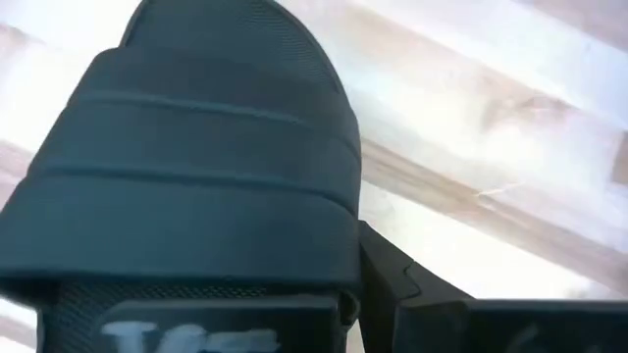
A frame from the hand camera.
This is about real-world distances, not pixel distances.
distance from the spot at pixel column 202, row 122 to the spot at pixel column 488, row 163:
15.9 cm
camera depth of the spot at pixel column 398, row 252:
8.0 cm
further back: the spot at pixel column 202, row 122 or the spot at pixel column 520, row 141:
The spot at pixel column 520, row 141
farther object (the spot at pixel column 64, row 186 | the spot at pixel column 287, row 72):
The spot at pixel column 287, row 72
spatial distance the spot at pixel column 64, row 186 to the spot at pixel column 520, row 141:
20.4 cm
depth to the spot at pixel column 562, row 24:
18.7 cm
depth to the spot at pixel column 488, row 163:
17.6 cm
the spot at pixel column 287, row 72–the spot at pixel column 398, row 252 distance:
5.6 cm
